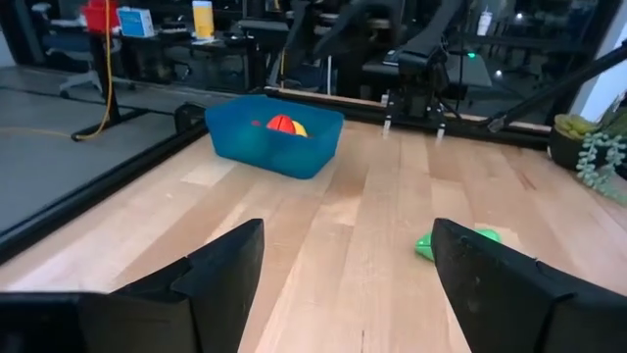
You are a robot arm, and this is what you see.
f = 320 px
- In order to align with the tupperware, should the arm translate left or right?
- Compared with the jaws, the tupperware is off to the left.
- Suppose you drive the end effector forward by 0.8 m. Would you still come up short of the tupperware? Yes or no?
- no
